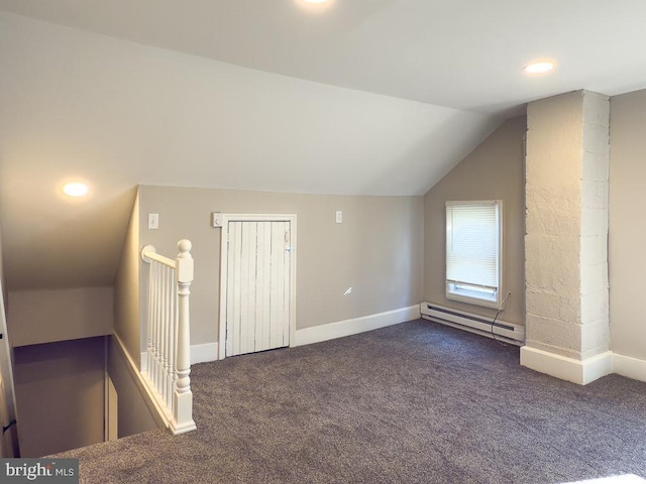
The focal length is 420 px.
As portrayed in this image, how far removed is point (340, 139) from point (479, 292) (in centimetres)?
221

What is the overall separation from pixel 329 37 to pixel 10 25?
61.4 inches

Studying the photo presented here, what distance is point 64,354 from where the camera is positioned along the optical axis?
4.64 metres

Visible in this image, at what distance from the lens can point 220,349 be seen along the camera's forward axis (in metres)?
3.63

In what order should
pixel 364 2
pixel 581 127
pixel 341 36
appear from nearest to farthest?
pixel 364 2, pixel 341 36, pixel 581 127

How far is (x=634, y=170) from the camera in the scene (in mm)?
3225

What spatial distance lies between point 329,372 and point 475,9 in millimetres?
2622

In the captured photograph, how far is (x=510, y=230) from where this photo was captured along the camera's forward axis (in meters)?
4.07

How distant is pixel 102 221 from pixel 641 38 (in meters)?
3.79

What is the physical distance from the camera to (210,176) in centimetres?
342

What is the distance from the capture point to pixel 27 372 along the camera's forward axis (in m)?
4.52

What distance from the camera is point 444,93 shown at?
322 cm

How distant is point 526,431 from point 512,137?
269cm

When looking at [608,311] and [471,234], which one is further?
[471,234]

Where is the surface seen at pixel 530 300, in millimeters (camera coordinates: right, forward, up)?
(1715, 3486, -488)

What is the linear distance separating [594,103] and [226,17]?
110 inches

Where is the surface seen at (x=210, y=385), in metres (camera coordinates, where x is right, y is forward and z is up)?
(-0.82, 3.08, -1.05)

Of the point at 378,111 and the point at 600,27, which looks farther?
the point at 378,111

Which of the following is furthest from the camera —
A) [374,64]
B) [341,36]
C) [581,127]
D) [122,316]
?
[122,316]

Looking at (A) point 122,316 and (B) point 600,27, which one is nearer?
(B) point 600,27

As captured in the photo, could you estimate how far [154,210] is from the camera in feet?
10.8

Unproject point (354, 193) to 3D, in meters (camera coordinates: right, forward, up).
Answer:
(0.33, 4.39, 0.51)

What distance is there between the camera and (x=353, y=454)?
2.21m
